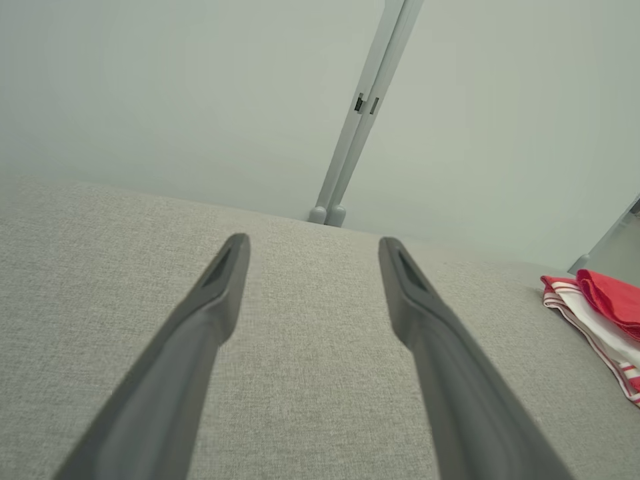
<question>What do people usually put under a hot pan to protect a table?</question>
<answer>A trivet</answer>
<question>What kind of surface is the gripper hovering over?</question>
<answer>It is a plain, light grey-beige surface with a fabric-like texture.</answer>
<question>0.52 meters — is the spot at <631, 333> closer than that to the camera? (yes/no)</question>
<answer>Yes.</answer>
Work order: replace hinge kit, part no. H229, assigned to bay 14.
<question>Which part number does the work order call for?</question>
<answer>H229</answer>
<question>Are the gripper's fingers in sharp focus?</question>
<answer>No, they look blurry.</answer>
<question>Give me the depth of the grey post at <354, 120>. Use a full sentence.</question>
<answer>The grey post at <354, 120> has a depth from the camera of 0.654 meters.</answer>
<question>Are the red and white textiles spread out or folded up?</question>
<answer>They are folded up in a small pile.</answer>
